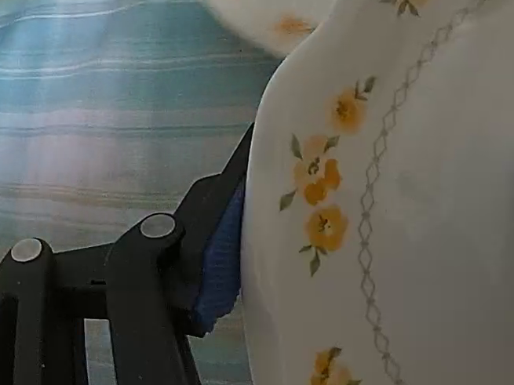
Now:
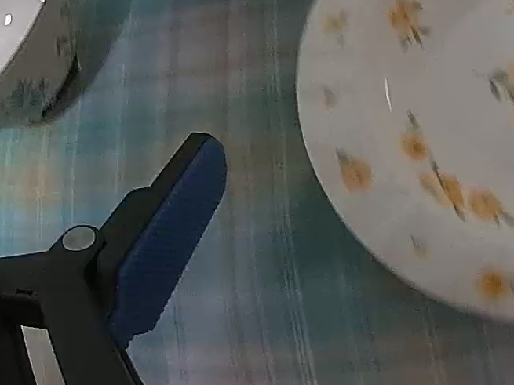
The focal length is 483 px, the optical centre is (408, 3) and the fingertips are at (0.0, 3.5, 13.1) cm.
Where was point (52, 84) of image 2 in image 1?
out of view
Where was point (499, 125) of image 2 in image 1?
out of view
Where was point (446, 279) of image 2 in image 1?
[250, 17]
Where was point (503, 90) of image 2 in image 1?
out of view
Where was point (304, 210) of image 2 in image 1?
out of view
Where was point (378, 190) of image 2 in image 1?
out of view
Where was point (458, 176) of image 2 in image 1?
out of view
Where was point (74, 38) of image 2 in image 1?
out of view
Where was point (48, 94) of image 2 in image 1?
out of view
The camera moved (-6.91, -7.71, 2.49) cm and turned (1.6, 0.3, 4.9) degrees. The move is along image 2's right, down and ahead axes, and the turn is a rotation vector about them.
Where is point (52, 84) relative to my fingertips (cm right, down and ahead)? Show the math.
Match in image 1: out of view, so can't triangulate
Estimated depth: about 18.5 cm
Right of the camera: about -17.2 cm
Down from the camera: about 3.9 cm
Offset = (right, down, depth) - fingertips = (-17.2, 3.9, 18.5) - (0.0, 3.5, 13.1) = (-17.2, 0.4, 5.4) cm
If I closed now, would that point be between the fingertips? no
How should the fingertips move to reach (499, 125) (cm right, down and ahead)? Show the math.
Match in image 1: out of view, so can't triangulate
Estimated depth: about 20.1 cm
Right of the camera: about 3.9 cm
Down from the camera: about 5.2 cm
Offset = (right, down, depth) - fingertips = (3.9, 5.2, 20.1) - (0.0, 3.5, 13.1) = (3.9, 1.7, 7.0) cm
If I closed now, would that point be between the fingertips? no
